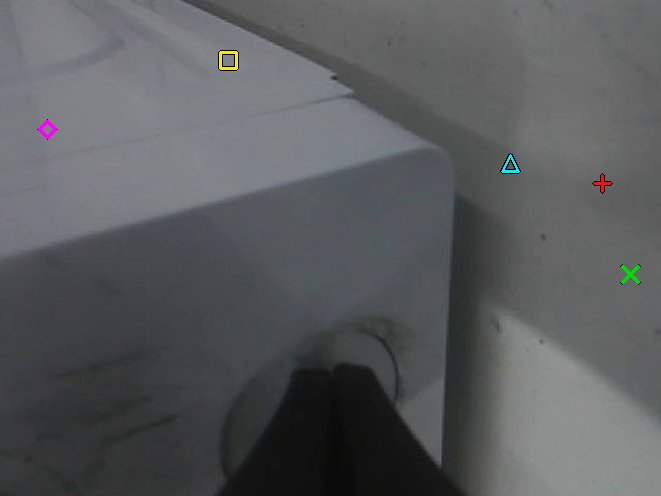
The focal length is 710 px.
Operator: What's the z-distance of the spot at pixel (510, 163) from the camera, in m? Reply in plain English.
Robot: About 0.13 metres.
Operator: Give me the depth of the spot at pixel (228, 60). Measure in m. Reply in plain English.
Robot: I'd say 0.17 metres.
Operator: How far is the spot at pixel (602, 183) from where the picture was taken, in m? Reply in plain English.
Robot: Looks like 0.11 metres.
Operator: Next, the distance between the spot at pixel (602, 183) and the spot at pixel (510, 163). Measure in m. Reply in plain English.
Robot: About 0.02 metres apart.
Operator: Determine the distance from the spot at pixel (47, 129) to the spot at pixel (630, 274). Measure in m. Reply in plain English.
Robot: Close to 0.10 metres.
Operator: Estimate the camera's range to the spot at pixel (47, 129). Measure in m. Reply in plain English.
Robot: Depth: 0.12 metres.
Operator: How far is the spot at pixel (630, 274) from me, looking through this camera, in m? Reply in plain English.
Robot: Roughly 0.11 metres from the viewpoint.
